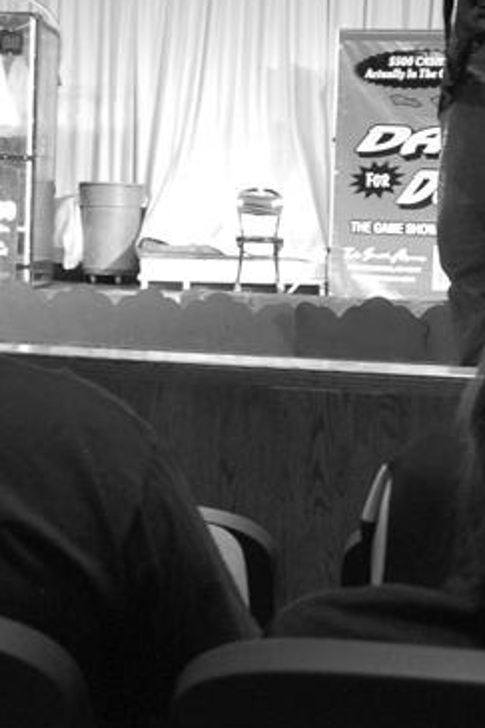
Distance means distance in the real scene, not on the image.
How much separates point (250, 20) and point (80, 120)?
1.19 metres

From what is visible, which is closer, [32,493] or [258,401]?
[32,493]

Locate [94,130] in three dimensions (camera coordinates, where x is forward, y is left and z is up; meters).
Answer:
(9.06, 0.89, 1.41)

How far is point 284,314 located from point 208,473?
1.91m

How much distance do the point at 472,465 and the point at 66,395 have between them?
0.25 metres

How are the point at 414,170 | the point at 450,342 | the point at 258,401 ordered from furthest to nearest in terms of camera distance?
the point at 414,170 → the point at 450,342 → the point at 258,401

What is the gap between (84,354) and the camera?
6.96 ft

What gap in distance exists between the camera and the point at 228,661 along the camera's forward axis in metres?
0.68

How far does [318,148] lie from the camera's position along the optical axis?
343 inches

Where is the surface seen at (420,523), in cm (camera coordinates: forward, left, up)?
(122, -14, -13)

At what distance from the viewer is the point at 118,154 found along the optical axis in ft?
29.7

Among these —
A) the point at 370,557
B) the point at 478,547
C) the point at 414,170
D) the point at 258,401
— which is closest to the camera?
the point at 478,547

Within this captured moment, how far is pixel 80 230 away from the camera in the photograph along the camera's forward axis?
28.6ft

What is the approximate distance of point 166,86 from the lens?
900 centimetres

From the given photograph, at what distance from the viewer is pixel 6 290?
15.0 ft

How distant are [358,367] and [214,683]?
132 centimetres

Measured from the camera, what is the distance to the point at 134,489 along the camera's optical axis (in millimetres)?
896

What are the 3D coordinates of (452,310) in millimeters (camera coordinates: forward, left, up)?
(2381, -333, 86)

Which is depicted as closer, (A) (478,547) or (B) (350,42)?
(A) (478,547)

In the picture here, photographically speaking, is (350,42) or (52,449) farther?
(350,42)

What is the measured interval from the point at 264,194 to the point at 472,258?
19.0 ft

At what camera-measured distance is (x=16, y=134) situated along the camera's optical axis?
26.4 ft
